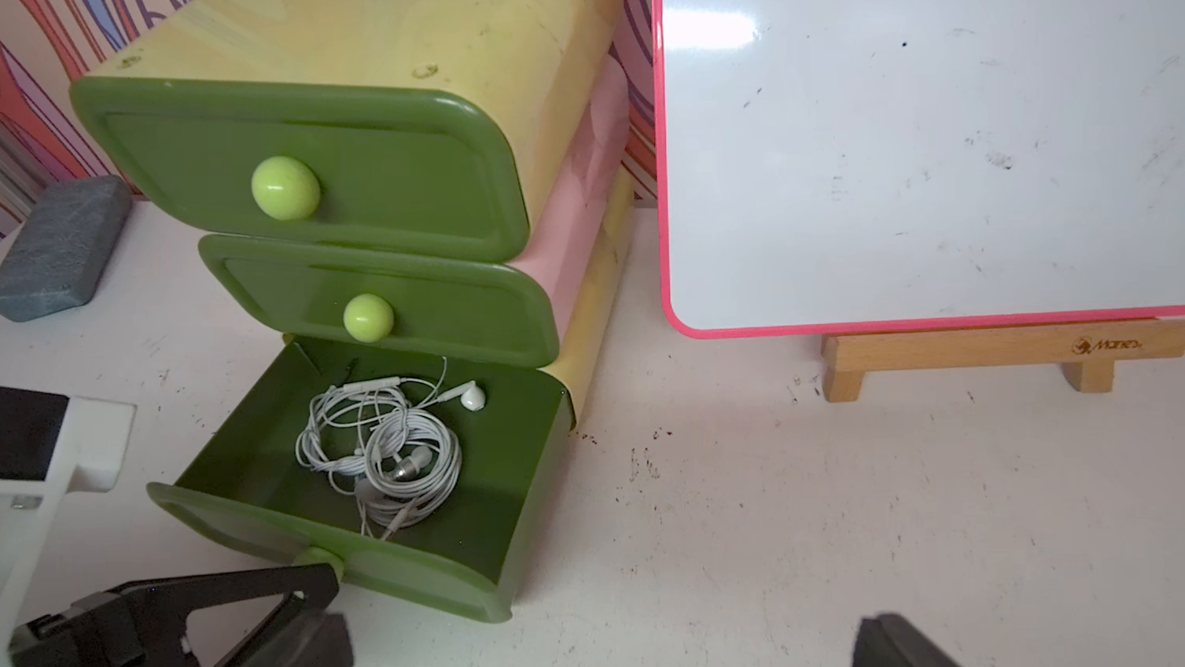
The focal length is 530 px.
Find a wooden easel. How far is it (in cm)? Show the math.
Position in the image: (1084, 347)
Opposite edges: (826, 370), (1184, 352)
Size in the image = sqrt((1184 - 826)^2 + (370 - 352)^2) = 358 px
True size: about 20.3 cm
Distance from the camera = focal length * true size / size in the image = 530 * 20.3 / 358 = 30.1 cm
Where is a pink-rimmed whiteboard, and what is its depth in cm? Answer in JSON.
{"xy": [1000, 91], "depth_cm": 27.8}
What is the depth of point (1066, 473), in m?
0.31
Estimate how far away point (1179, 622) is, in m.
0.26
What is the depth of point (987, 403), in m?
0.34
